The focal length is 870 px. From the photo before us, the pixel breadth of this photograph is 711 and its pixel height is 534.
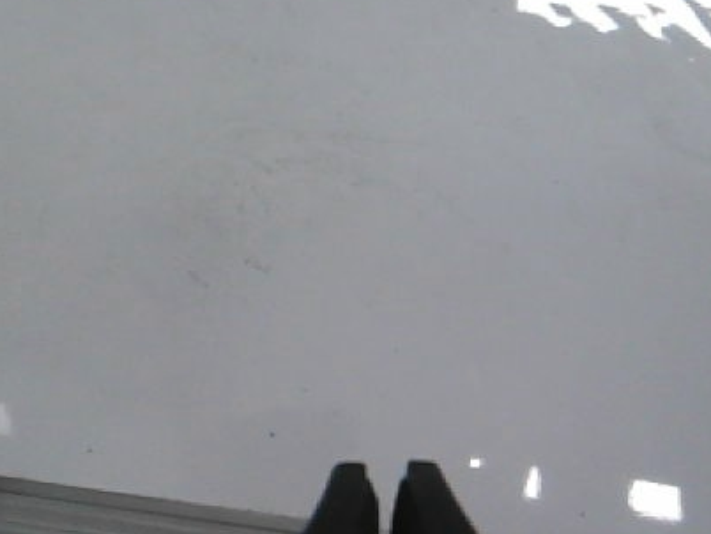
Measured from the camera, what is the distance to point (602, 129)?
0.591 feet

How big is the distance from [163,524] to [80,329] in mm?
48

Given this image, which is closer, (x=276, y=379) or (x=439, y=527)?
(x=439, y=527)

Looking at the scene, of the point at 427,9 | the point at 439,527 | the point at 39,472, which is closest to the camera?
the point at 439,527

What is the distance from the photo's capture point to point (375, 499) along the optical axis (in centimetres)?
9.9

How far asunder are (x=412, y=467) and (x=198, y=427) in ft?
0.234

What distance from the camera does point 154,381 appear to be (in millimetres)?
178

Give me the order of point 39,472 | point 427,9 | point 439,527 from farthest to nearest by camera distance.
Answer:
point 427,9, point 39,472, point 439,527

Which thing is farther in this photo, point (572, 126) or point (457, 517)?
point (572, 126)

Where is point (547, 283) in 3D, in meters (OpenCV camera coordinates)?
(0.039, 0.003, 0.177)

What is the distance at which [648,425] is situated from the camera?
16.9cm

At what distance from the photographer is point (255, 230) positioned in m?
0.183

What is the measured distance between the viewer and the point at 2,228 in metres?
0.190

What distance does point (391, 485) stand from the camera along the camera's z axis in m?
0.104

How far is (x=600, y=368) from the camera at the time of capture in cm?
17.2

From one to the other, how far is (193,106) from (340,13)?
38 mm

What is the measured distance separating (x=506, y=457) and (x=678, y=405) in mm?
36

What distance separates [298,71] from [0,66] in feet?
0.216

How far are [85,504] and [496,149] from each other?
0.106m

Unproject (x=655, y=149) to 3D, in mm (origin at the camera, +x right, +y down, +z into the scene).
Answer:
(63, -25, 183)

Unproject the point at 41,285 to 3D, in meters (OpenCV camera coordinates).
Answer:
(-0.065, 0.004, 0.186)

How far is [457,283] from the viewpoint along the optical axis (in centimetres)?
17.8

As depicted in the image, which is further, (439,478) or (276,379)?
(276,379)
